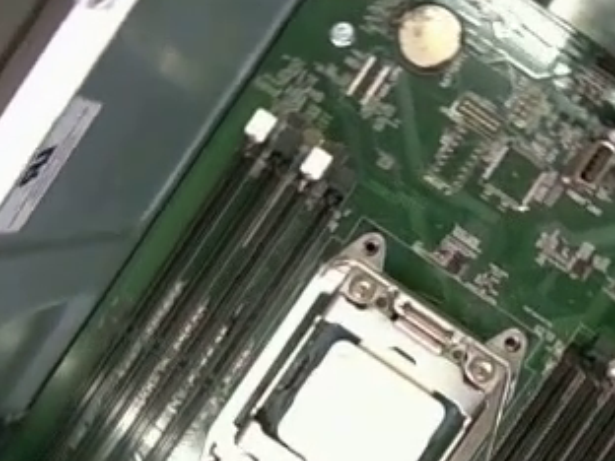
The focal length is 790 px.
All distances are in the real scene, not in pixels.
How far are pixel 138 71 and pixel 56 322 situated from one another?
10.5cm

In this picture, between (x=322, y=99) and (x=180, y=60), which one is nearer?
(x=180, y=60)

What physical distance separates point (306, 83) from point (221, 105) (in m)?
0.029

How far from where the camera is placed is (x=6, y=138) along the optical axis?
10.6 centimetres

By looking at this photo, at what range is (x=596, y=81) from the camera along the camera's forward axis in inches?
9.86

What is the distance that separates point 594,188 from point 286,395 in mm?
120

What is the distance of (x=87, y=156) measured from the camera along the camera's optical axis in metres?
0.164

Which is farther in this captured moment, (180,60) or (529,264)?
(529,264)

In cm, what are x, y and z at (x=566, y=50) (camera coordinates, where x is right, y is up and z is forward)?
(8.4, 5.9, 25.0)

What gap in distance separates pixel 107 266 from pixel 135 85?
9.3 cm

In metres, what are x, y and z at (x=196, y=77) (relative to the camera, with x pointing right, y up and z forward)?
(-0.029, 0.040, 0.204)

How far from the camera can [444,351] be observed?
25.1 cm

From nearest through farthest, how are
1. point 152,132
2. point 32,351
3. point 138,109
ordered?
point 138,109
point 152,132
point 32,351

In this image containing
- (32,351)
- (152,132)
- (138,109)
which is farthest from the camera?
(32,351)

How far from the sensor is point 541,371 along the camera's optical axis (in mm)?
254

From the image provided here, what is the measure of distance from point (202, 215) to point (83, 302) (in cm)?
4.6

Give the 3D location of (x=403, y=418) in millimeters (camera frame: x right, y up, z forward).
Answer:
(30, -59, 248)

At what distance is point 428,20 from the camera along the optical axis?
0.246 metres

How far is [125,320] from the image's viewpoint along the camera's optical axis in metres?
0.257

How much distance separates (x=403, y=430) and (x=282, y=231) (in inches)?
2.91

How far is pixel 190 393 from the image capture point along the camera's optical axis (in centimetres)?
25.5

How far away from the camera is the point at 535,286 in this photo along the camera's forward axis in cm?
25.3
